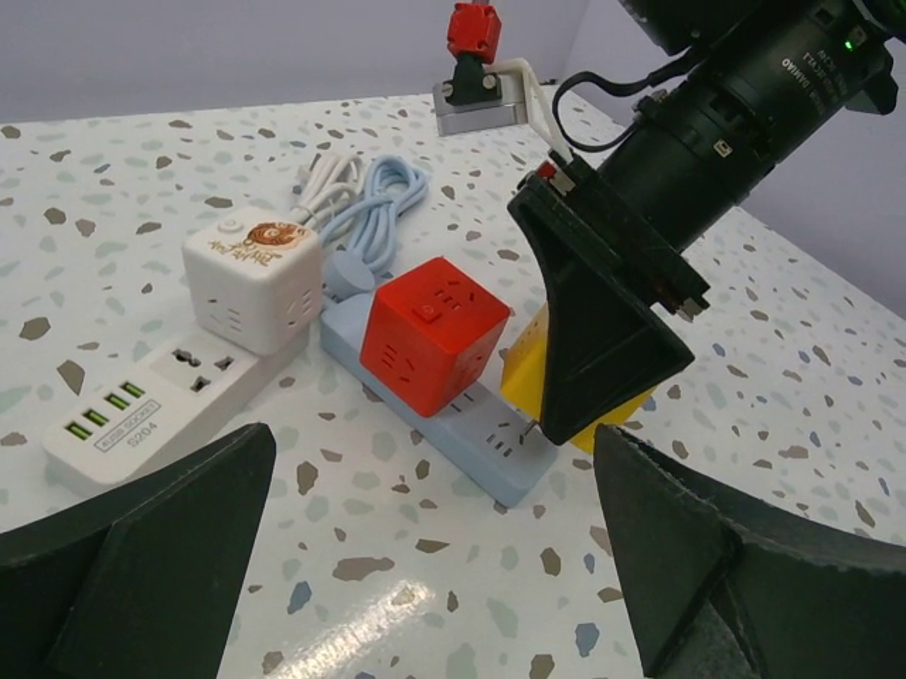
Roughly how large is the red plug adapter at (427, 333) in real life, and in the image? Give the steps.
Real size ≈ 7.9 cm
Opposite edges: (388, 385), (470, 278)
Apparent size = √((470 − 388)² + (385 − 278)²) = 135 px
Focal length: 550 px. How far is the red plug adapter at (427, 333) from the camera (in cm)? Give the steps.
Distance from the camera = focal length × real size / apparent size = 550 × 7.9 / 135 = 32.2 cm
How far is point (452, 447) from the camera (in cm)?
33.2
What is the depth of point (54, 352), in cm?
32.0
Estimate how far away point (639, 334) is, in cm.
23.5
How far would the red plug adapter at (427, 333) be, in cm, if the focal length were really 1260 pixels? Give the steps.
Distance from the camera = focal length × real size / apparent size = 1260 × 7.9 / 135 = 73.7 cm
